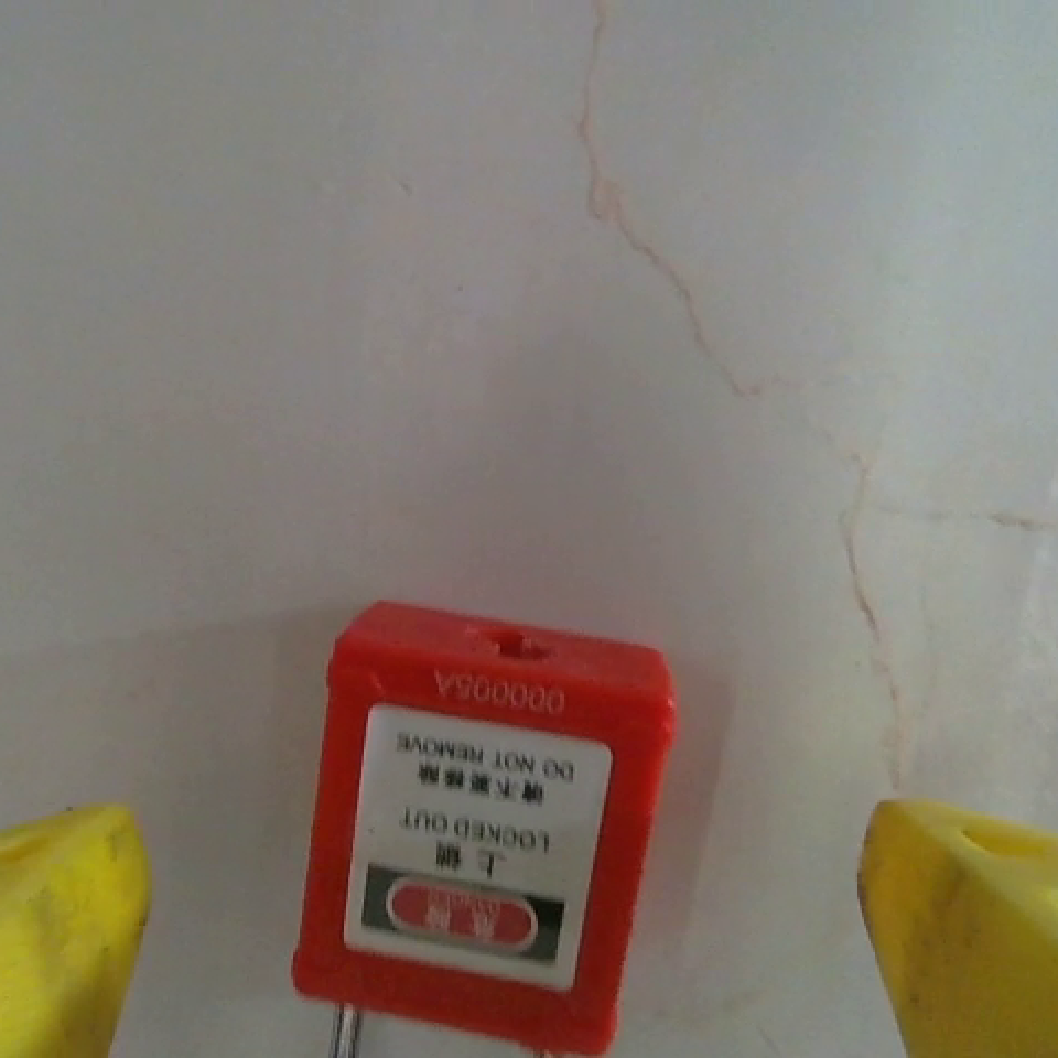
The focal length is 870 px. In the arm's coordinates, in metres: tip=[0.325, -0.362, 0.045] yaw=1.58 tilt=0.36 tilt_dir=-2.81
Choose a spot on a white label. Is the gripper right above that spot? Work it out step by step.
White label: pixel (479, 814)
Going straight down, the gripper lands at: (505, 839)
Gap right in the picture: about -0.003 m
Gap up in the picture: about 0.003 m
Picture right, in the arm's axes = (cos(yaw), sin(yaw)) = (cos(1.58), sin(1.58)) = (-0.009, 1.000)
Picture up, in the arm's axes = (-sin(yaw), cos(yaw)) = (-1.000, -0.009)
Move = gap right * picture right + gap up * picture up = -0.003 * (-0.009, 1.000) + 0.003 * (-1.000, -0.009) = (-0.003, -0.003) m
New position = tip + move = (0.325, -0.362) + (-0.003, -0.003) = (0.322, -0.365) m
Length of the move = sqrt((-0.003)^2 + (-0.003)^2) = 0.004 m
Lined up (within 0.02 m)? 0.004 < 0.02, so yes
